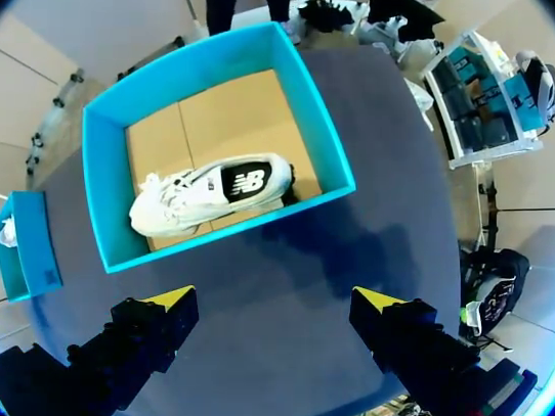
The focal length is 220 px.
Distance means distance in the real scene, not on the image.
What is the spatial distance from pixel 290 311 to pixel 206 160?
329mm

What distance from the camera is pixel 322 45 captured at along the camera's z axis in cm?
121.3

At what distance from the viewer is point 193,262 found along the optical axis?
381 millimetres

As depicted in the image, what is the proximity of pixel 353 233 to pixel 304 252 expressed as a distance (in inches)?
3.99

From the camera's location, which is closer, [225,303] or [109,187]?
[109,187]

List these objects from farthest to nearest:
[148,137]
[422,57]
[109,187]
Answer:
[422,57], [148,137], [109,187]

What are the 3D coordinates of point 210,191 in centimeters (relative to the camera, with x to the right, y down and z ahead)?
(-8.8, -2.2, 27.4)

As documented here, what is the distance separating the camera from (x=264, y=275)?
0.384m

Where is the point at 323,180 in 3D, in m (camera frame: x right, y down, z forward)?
(0.077, -0.047, 0.358)

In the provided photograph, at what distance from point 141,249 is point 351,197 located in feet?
1.356

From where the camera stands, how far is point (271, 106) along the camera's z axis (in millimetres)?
387

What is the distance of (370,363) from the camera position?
38.6 centimetres

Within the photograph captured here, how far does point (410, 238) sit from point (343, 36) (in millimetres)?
1643

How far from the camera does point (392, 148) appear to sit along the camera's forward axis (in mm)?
398

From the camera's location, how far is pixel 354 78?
1.314 ft

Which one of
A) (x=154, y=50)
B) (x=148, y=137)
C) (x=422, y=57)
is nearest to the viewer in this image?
(x=148, y=137)

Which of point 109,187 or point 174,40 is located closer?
point 109,187

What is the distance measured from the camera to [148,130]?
37.6 cm

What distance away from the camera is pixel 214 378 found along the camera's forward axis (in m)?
0.374

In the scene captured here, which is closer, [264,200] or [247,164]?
[264,200]

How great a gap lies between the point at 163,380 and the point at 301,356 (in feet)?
1.238

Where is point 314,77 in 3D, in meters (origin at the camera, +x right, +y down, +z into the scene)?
(0.081, -0.281, 0.397)

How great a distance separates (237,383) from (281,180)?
1.542ft
